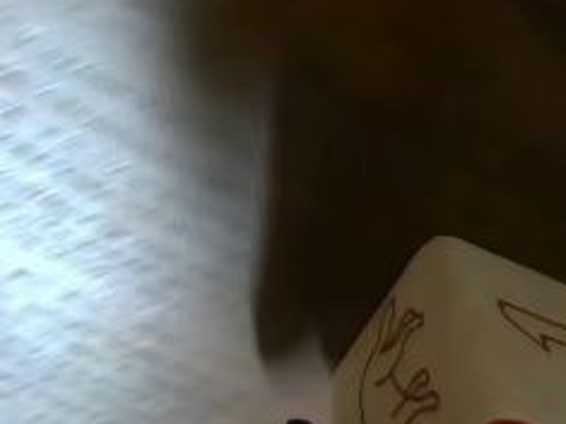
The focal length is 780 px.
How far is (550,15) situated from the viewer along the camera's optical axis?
0.266ft

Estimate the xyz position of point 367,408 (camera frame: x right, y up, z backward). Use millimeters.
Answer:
(10, -22, -90)

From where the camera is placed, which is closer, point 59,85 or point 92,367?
point 59,85

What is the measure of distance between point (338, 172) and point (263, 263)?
0.051ft

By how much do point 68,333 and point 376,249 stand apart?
0.137 feet

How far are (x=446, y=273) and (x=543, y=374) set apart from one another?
16 mm

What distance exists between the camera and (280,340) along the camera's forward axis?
0.103 meters

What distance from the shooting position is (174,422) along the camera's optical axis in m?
0.111

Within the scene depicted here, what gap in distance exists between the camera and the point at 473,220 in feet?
0.308

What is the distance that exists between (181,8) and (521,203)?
0.148 feet

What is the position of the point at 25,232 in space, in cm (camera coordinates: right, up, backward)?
(-3.1, -0.2, -9.4)

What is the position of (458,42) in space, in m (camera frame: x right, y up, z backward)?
(0.018, 0.018, -0.082)

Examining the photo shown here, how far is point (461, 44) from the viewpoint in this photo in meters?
0.082

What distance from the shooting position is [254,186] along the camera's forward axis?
3.58 inches

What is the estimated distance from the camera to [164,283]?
98 mm

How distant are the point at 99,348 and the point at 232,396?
0.019m

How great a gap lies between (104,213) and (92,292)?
0.48 inches

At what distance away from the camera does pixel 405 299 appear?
0.094 m

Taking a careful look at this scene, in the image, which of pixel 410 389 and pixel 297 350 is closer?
pixel 410 389

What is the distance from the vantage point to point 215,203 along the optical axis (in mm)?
92
